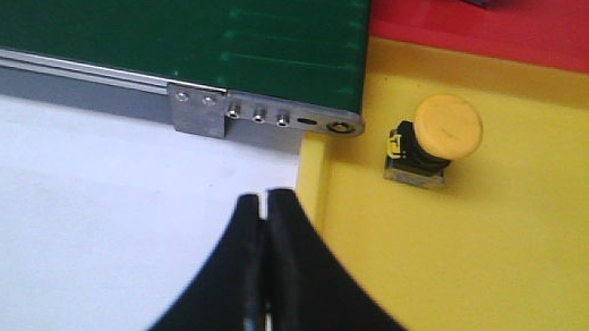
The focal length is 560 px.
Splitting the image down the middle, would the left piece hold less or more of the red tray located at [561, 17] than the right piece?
Less
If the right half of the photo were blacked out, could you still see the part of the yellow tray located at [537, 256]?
No
